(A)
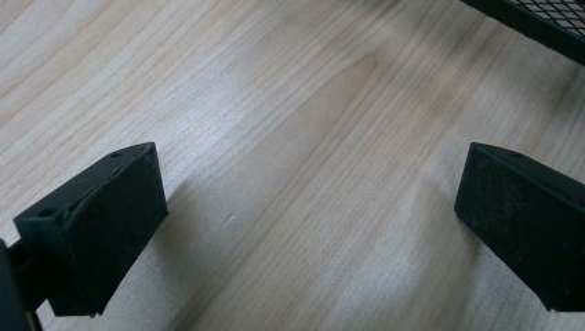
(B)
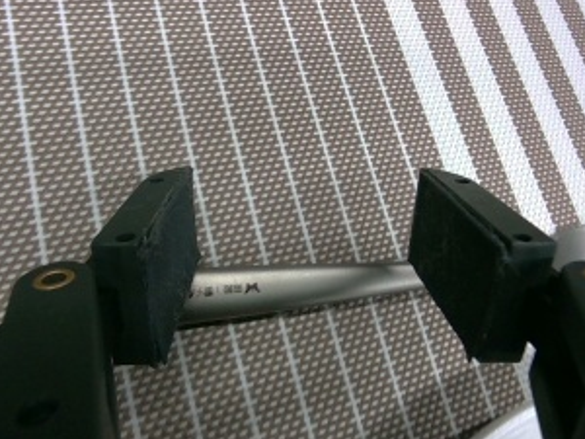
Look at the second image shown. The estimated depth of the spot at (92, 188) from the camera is 10.3 cm.
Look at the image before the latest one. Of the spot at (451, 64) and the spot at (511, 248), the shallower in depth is the spot at (511, 248).
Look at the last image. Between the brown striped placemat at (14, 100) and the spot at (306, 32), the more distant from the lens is the spot at (306, 32).
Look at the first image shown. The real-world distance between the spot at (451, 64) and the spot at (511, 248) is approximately 9.6 cm.
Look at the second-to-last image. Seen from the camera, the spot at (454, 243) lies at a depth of 10.5 cm.
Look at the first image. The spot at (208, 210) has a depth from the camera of 11.3 cm.
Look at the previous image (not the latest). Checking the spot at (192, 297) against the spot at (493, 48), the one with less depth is the spot at (192, 297).
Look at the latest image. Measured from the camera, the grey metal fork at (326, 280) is 10.6 cm away.
